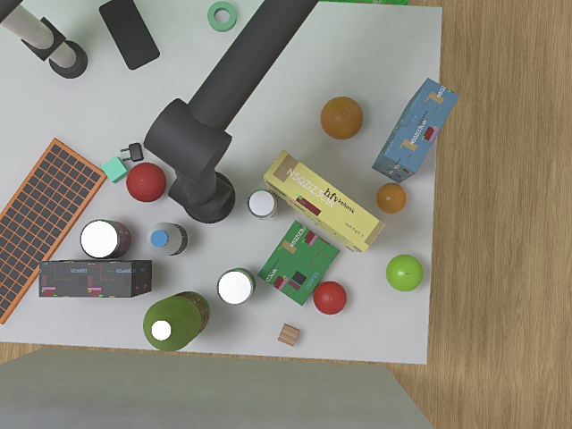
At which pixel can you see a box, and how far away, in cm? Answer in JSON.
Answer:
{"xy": [416, 131], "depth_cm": 131.8}

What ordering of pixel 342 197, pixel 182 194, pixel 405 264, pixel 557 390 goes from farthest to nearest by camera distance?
pixel 557 390
pixel 405 264
pixel 182 194
pixel 342 197

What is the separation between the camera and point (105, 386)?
5.587 feet

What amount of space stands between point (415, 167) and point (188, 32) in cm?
55.3

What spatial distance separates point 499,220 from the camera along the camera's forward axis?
2.243 meters

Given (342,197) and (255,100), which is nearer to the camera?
(342,197)

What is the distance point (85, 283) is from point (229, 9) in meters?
0.606

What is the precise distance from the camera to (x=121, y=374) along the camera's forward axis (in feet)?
6.139

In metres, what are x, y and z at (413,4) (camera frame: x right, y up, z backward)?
(0.375, 0.619, -2.274)

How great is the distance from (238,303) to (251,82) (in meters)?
0.514

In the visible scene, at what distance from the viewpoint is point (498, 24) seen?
2269 millimetres

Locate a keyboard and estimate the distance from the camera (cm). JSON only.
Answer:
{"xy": [42, 218], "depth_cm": 151.4}

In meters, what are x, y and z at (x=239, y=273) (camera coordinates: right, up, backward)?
(-0.083, -0.108, -1.401)

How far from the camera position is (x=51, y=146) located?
152.3 centimetres

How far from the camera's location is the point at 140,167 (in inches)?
57.91

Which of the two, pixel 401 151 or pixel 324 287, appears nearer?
pixel 401 151

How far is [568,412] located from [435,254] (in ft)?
1.936

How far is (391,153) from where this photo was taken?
51.86 inches

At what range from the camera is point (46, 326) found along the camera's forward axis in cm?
152.2
